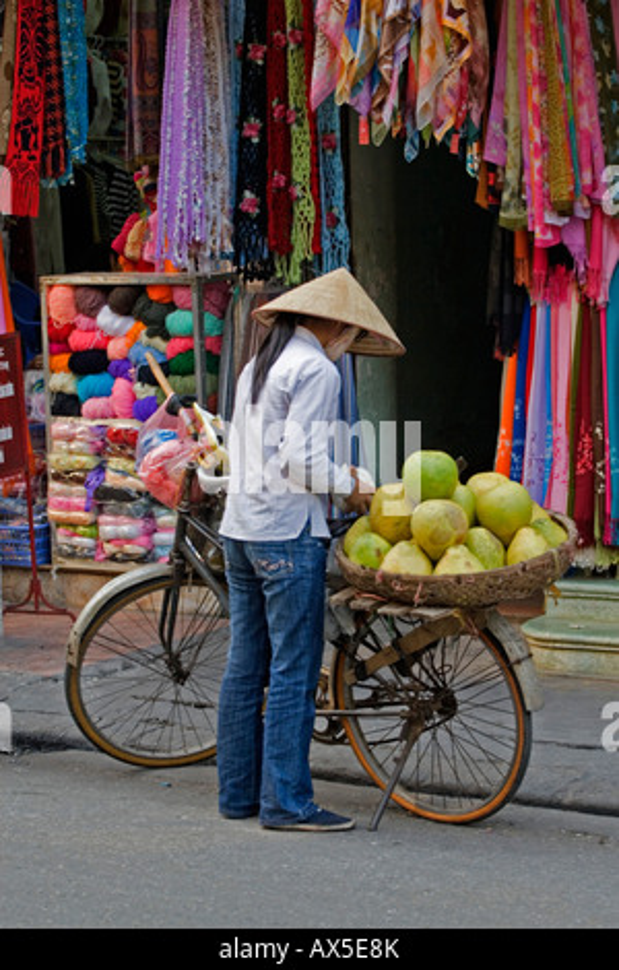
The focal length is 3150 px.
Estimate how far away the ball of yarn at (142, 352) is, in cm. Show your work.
Endpoints: (130, 348), (165, 362)
Real size ≈ 20.0 cm
Size in pixels = √((165 − 130)² + (362 − 348)²) = 38 px
Depth = focal length × real size ÷ size in pixels = 3150 × 20.0 ÷ 38 = 1657.9 cm
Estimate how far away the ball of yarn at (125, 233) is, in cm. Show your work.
Endpoints: (136, 212), (116, 254)
Real size ≈ 25.0 cm
Size in pixels = √((136 − 116)² + (254 − 212)²) = 47 px
Depth = focal length × real size ÷ size in pixels = 3150 × 25.0 ÷ 47 = 1675.5 cm
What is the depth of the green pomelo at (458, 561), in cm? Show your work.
Endpoints: (433, 573), (484, 570)
Real size ≈ 16.7 cm
Size in pixels = √((484 − 433)² + (573 − 570)²) = 51 px
Depth = focal length × real size ÷ size in pixels = 3150 × 16.7 ÷ 51 = 1031.5 cm
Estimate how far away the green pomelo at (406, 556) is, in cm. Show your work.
Endpoints: (380, 566), (433, 571)
Real size ≈ 17.6 cm
Size in pixels = √((433 − 380)² + (571 − 566)²) = 53 px
Depth = focal length × real size ÷ size in pixels = 3150 × 17.6 ÷ 53 = 1046.0 cm
